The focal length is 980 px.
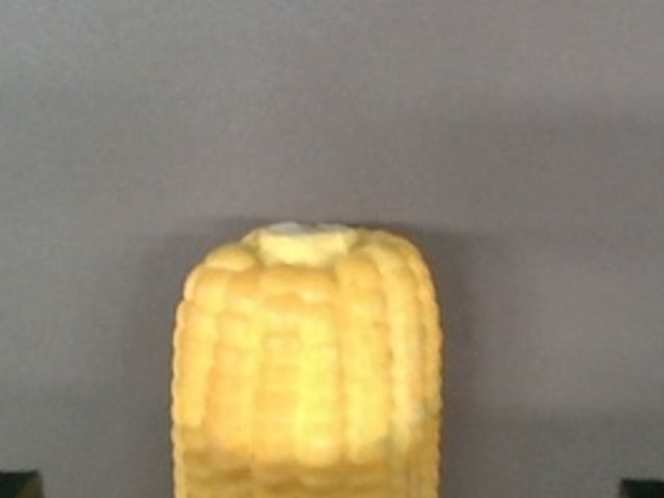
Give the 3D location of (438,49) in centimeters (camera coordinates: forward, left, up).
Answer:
(20.0, -2.2, 4.2)

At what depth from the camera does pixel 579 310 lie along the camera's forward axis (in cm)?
21.0

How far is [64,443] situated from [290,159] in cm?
8.2

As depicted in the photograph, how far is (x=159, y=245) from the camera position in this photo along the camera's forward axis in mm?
215

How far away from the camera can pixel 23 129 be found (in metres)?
0.212

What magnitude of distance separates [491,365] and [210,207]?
0.070m

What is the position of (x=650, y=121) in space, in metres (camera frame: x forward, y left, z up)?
(0.200, -0.067, 0.027)

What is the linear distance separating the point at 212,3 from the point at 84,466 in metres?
0.107

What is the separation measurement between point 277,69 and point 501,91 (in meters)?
0.047

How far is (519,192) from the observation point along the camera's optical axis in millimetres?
205

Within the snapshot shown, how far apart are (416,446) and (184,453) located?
4.2cm

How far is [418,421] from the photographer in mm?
182

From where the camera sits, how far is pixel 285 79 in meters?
0.205

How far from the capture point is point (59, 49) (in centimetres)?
20.7

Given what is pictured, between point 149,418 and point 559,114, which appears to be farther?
point 149,418

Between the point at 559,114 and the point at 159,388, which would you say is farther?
the point at 159,388

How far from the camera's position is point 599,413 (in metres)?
0.214

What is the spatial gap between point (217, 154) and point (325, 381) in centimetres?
6.1

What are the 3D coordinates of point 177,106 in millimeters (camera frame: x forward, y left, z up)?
(208, 33, 30)

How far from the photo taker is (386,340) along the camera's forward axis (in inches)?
6.93
